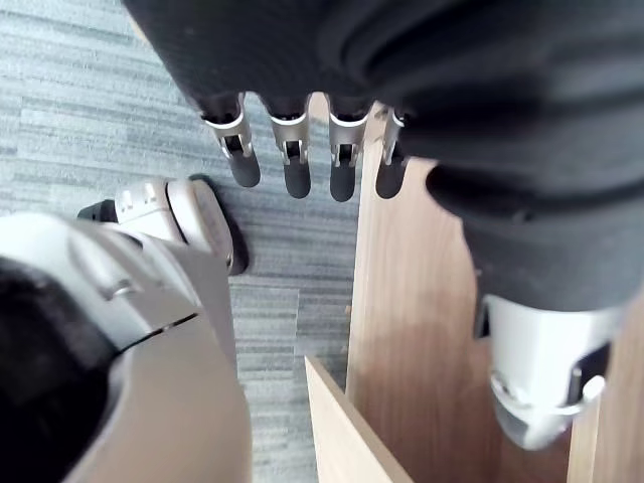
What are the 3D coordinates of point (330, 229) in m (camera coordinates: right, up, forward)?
(0.000, 0.042, 0.633)

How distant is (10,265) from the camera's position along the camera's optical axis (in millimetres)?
113

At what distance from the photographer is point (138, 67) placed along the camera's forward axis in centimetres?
52.2

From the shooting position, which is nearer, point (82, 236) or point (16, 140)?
point (82, 236)

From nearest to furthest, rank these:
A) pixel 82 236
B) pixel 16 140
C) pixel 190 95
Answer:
pixel 190 95 < pixel 82 236 < pixel 16 140

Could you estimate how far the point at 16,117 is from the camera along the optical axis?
0.47 meters

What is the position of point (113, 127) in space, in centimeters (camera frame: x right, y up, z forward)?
(-36.6, 20.7, 51.4)

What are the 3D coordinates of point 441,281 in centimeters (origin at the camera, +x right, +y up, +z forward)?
(22.8, -6.4, 62.8)

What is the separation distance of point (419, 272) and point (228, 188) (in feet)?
1.33

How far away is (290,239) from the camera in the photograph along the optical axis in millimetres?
609

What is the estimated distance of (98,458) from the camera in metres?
0.08

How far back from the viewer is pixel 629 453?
22.1 cm

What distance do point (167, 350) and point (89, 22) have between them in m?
0.65

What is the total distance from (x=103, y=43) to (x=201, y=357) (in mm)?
626

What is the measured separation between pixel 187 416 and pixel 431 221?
1.898 ft

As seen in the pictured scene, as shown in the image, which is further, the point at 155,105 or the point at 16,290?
the point at 155,105

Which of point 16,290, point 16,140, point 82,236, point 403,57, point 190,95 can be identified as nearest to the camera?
point 403,57

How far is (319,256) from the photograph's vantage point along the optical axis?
627 millimetres

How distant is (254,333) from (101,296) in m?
0.49

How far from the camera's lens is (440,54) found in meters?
0.04

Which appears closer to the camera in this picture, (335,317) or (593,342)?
(593,342)

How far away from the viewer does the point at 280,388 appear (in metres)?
0.61

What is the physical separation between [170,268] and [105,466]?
11.1 cm
